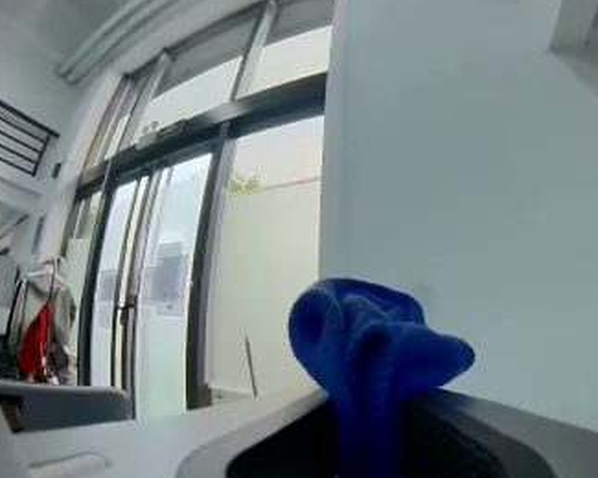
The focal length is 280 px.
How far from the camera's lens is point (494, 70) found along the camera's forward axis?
3.068 feet

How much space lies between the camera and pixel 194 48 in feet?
10.40

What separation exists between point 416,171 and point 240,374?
141.5cm

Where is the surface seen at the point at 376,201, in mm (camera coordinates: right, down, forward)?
(294, -149, 1043)

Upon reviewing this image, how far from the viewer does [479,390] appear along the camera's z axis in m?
0.69

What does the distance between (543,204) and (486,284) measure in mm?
366

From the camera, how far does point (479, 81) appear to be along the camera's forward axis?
3.140 feet

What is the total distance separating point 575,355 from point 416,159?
3.035 feet

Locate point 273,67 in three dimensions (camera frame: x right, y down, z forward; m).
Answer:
(-0.268, -1.407, 2.152)

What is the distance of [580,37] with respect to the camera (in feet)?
2.28

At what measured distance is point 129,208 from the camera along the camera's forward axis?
97.82 inches

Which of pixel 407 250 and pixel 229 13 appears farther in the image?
pixel 229 13

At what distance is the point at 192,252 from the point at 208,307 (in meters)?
0.41

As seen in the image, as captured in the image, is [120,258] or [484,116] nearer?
[484,116]

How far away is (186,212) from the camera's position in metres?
2.08

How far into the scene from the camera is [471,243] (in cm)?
82.5

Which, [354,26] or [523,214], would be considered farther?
[354,26]

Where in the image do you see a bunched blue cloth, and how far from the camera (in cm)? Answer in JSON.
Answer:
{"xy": [367, 432], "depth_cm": 8.3}
